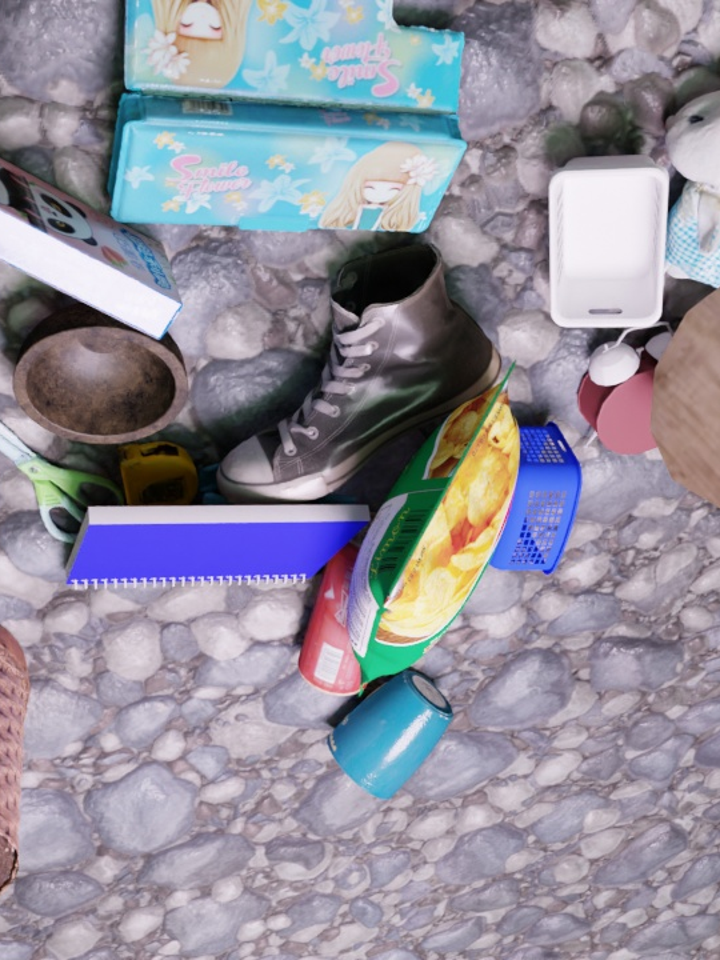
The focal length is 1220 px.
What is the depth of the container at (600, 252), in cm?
89.7
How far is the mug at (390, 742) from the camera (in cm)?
118.4
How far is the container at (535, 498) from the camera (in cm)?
101.9
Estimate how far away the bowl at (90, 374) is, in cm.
86.8
